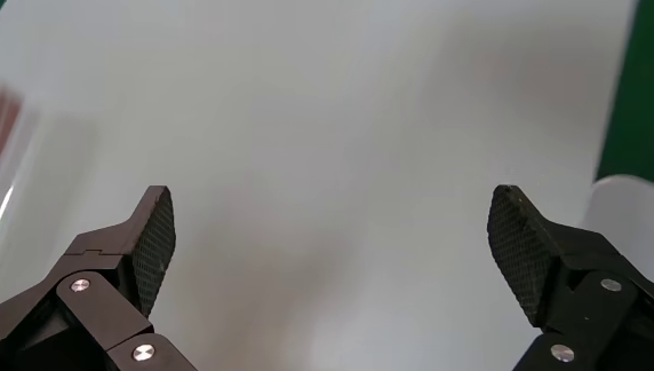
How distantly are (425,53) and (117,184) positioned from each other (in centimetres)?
29.9

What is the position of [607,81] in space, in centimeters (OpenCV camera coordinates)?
(27.3, -10.2, 50.2)

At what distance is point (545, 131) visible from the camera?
47.8 centimetres

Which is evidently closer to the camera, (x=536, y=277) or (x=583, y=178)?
(x=536, y=277)

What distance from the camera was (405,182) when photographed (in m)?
0.441

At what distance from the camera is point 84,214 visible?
380 millimetres

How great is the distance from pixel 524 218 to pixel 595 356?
55 millimetres

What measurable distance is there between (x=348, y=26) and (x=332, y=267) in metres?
0.218

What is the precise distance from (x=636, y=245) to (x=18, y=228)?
833mm

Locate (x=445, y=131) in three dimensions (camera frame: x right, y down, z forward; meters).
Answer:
(0.106, -0.050, 0.458)

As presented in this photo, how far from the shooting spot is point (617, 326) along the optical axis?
0.318ft

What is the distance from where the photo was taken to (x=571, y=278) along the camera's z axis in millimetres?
117

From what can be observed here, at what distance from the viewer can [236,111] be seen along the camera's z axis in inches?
16.57

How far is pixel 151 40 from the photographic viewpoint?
41.6 cm

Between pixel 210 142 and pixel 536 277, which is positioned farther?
pixel 210 142

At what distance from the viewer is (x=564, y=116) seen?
48.4 cm

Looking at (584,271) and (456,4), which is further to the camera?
(456,4)

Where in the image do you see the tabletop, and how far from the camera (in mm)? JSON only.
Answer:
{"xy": [356, 63], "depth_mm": 452}
